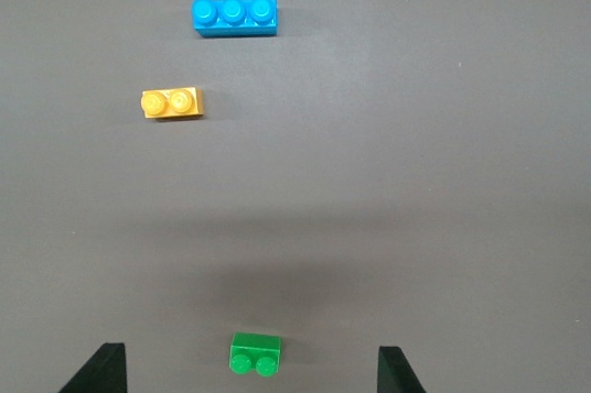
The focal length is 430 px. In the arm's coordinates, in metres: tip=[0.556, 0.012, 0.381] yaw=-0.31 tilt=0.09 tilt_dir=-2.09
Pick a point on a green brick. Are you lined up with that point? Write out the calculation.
Green brick: at (254, 352)
Going straight down, the gripper lands at: (278, 188)
Gap right in the image ≈ -0.035 m
Gap up in the image ≈ -0.203 m
Image right, in the arm's axes = (cos(yaw), sin(yaw)) = (cos(-0.31), sin(-0.31)) = (0.952, -0.305)
Image up, in the arm's axes = (-sin(yaw), cos(yaw)) = (0.305, 0.952)
Move = gap right · image right + gap up · image up = -0.035 · (0.952, -0.305) + (-0.203) · (0.305, 0.952) = (-0.095, -0.183) m
Goal = tip + move = (0.556, 0.012) + (-0.095, -0.183) = (0.461, -0.171) m
Distance to move = √((-0.095)² + (-0.183)²) = 0.206 m
Lined up (within 0.02 m)? 0.206 ≥ 0.02, so no
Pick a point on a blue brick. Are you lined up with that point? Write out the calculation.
Blue brick: at (232, 17)
Going straight down, the gripper lands at: (278, 188)
Gap right in the image ≈ -0.046 m
Gap up in the image ≈ 0.202 m
Image right, in the arm's axes = (cos(yaw), sin(yaw)) = (cos(-0.31), sin(-0.31)) = (0.952, -0.305)
Image up, in the arm's axes = (-sin(yaw), cos(yaw)) = (0.305, 0.952)
Move = gap right · image right + gap up · image up = -0.046 · (0.952, -0.305) + 0.202 · (0.305, 0.952) = (0.018, 0.206) m
Goal = tip + move = (0.556, 0.012) + (0.018, 0.206) = (0.574, 0.218) m
Distance to move = √(0.018² + 0.206²) = 0.207 m
Lined up (within 0.02 m)? 0.207 ≥ 0.02, so no
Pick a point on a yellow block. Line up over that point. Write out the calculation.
Yellow block: at (159, 102)
Going straight down, the gripper lands at: (278, 188)
Gap right in the image ≈ -0.136 m
Gap up in the image ≈ 0.110 m
Image right, in the arm's axes = (cos(yaw), sin(yaw)) = (cos(-0.31), sin(-0.31)) = (0.952, -0.305)
Image up, in the arm's axes = (-sin(yaw), cos(yaw)) = (0.305, 0.952)
Move = gap right · image right + gap up · image up = -0.136 · (0.952, -0.305) + 0.110 · (0.305, 0.952) = (-0.096, 0.146) m
Goal = tip + move = (0.556, 0.012) + (-0.096, 0.146) = (0.460, 0.158) m
Distance to move = √((-0.096)² + 0.146²) = 0.175 m
Lined up to begin with (within 0.02 m)? 0.175 ≥ 0.02, so no
